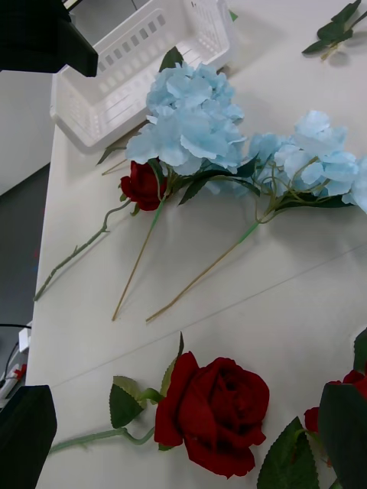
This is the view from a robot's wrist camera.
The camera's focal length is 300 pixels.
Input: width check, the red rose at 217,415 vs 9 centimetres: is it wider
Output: no
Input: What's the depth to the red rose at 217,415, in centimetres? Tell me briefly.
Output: From the viewpoint of this photo, the red rose at 217,415 is 21.1 centimetres away.
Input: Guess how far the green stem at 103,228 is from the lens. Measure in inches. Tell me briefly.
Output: The green stem at 103,228 sits 19.6 inches from the camera.
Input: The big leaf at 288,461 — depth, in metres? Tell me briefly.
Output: The depth of the big leaf at 288,461 is 0.202 metres.
